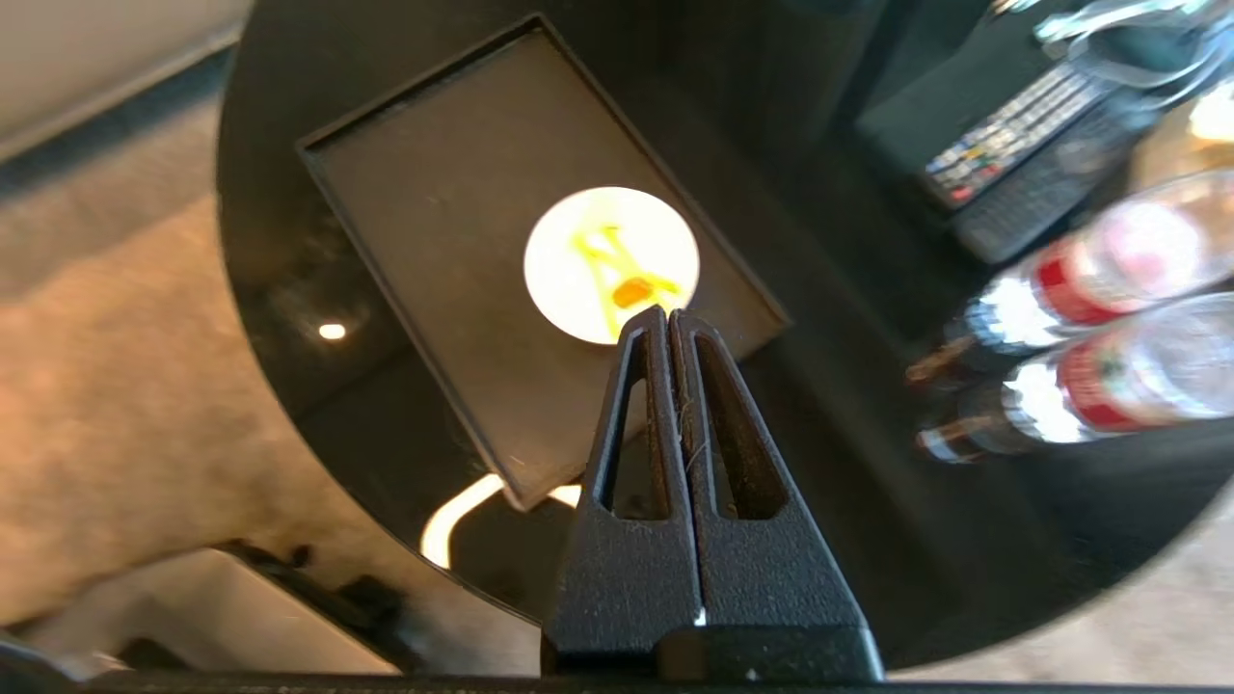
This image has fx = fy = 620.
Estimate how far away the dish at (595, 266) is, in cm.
44.2
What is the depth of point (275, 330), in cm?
48.9
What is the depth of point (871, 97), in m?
0.524
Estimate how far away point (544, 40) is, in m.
0.543
